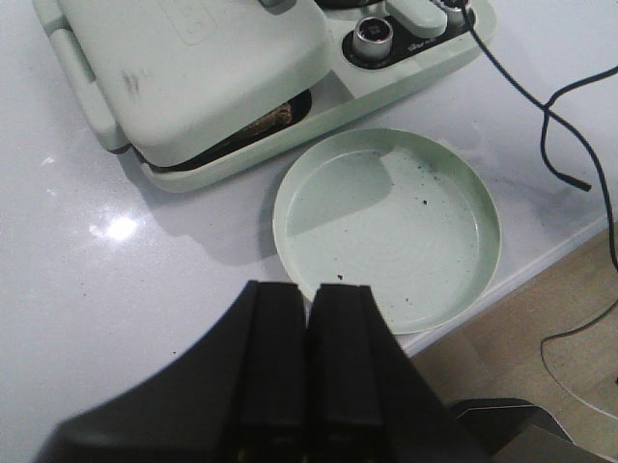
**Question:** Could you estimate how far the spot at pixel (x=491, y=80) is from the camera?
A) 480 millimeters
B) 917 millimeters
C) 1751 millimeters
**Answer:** A)

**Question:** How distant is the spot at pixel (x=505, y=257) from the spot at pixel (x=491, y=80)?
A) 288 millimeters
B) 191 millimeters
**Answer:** B)

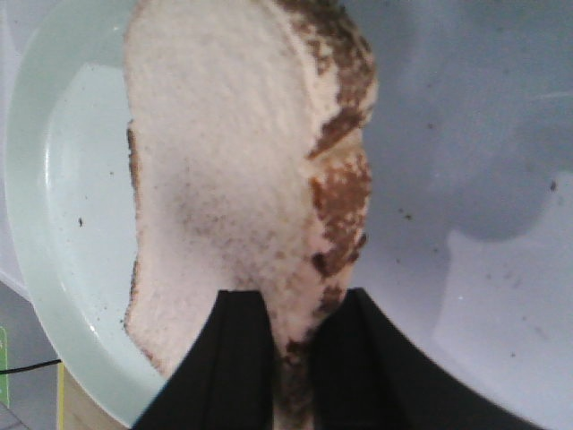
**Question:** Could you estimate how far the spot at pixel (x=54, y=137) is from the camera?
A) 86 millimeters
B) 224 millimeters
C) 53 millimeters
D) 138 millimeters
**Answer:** B)

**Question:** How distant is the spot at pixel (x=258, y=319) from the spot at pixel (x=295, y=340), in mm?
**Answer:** 9 millimeters

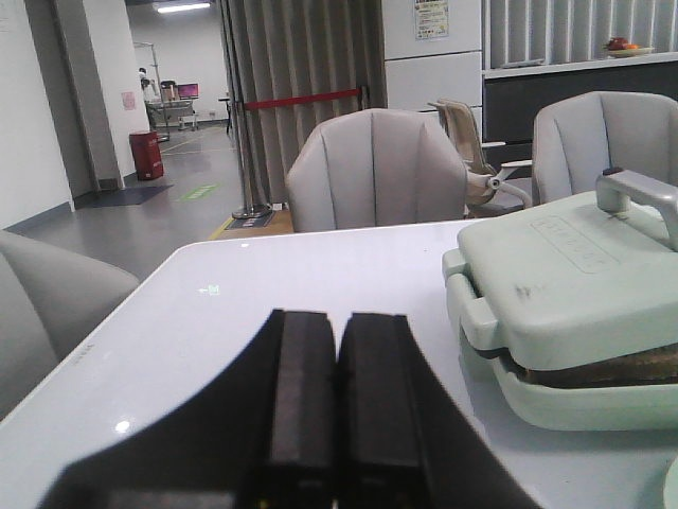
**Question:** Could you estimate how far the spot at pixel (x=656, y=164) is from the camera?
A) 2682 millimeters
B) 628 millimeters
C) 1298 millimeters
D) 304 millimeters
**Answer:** C)

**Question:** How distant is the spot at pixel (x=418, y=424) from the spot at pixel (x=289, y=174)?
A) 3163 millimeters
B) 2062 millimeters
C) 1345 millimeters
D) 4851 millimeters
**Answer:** C)

